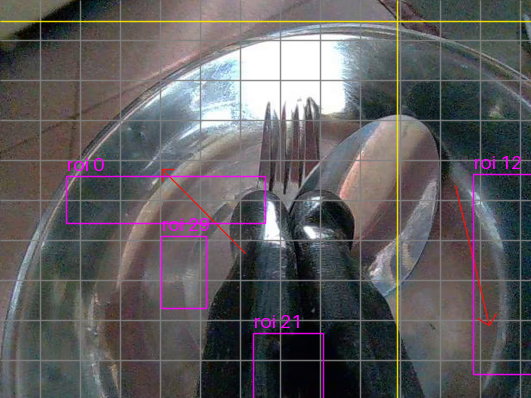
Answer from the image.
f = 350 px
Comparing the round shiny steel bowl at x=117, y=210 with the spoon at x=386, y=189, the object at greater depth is the round shiny steel bowl.
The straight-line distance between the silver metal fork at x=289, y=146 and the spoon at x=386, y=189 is 4.8 centimeters.
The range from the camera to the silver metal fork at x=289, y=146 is 14.2 centimeters.
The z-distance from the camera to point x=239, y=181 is 14.7 centimeters.
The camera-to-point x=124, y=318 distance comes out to 12.8 centimeters.
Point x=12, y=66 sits 26.4 centimeters from the camera.
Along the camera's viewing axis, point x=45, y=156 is 20.4 centimeters out.
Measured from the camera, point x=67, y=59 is 24.6 centimeters away.
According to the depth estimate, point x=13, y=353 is 10.7 centimeters from the camera.
